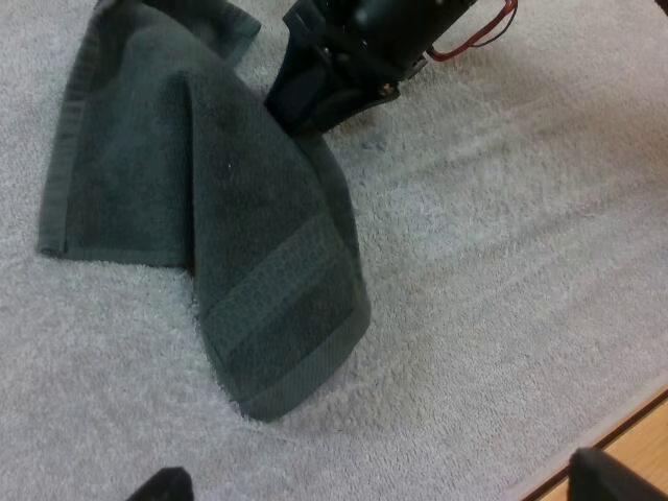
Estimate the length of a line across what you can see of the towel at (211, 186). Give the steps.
Real size ≈ 23.2 cm
Endpoints: (70, 74), (368, 311)
Size in pixels = √((368 − 70)² + (311 − 74)²) = 381 px
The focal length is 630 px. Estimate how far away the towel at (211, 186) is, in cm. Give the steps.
Depth = focal length × real size / size in pixels = 630 × 23.2 / 381 = 38.4 cm
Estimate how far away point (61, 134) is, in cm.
38.4
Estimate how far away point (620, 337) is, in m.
0.450
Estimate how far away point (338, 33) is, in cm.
33.7
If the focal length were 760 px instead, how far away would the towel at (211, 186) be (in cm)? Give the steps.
Depth = focal length × real size / size in pixels = 760 × 23.2 / 381 = 46.3 cm
